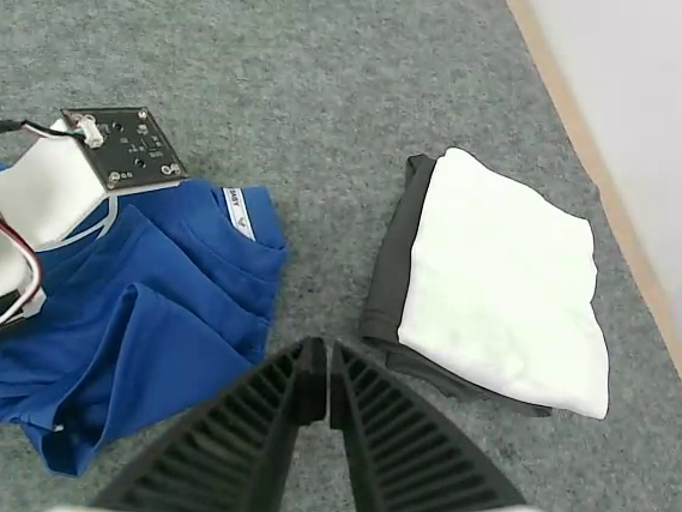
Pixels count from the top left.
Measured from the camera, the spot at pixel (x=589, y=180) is 51.4 centimeters away.
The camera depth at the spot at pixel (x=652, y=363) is 44.5 centimeters.
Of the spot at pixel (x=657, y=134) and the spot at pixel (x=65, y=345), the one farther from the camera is the spot at pixel (x=657, y=134).
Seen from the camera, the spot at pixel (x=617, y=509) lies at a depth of 37.6 centimeters.
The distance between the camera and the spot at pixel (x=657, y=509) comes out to 38.8 centimeters.
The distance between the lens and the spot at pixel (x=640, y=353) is 44.5 centimeters.
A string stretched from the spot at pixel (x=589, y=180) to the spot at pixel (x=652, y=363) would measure 17.9 centimeters.
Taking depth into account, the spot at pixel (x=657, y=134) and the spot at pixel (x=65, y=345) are 50.1 centimeters apart.
